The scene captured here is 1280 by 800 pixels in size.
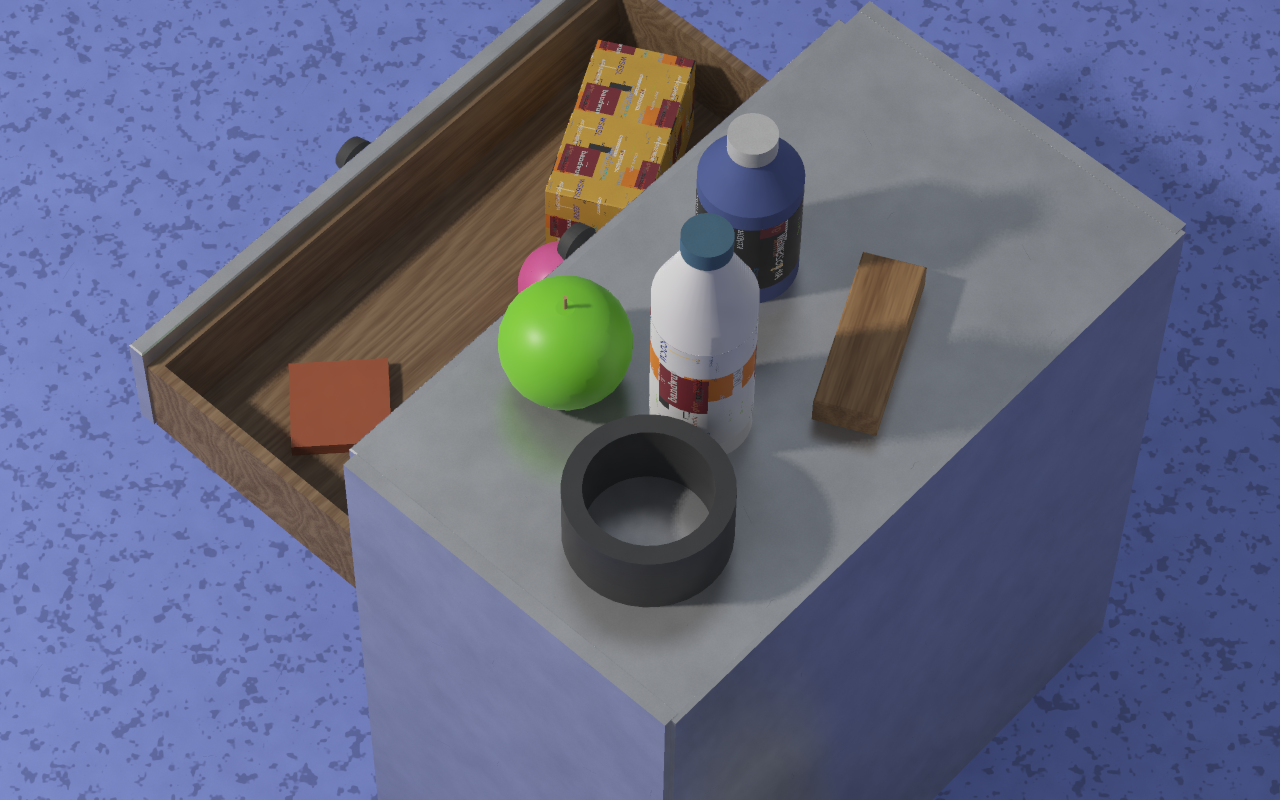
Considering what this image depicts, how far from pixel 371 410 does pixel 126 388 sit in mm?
427

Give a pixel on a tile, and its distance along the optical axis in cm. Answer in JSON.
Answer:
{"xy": [336, 403], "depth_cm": 256.9}

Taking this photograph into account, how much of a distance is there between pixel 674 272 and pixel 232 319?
1.412ft

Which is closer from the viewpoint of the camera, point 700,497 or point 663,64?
point 700,497

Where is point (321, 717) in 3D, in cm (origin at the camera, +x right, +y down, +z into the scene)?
(-22.2, 22.2, 279.3)

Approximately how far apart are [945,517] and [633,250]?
24.8cm

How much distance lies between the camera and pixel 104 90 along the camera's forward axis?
3090mm

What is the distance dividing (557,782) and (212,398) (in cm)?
36.1

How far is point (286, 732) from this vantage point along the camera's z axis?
9.140ft

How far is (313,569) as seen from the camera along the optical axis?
9.376 feet

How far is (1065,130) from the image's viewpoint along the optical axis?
307.6 centimetres

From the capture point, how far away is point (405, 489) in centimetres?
232.7

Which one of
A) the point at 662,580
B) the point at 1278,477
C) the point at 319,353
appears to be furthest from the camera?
the point at 1278,477

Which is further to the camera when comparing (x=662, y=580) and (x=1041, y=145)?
(x=1041, y=145)

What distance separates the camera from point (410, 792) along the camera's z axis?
2634mm

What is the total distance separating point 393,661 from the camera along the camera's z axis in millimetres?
2493

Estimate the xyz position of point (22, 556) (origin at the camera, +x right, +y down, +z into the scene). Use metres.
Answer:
(-0.442, 0.112, 2.862)

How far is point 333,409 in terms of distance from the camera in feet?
8.421
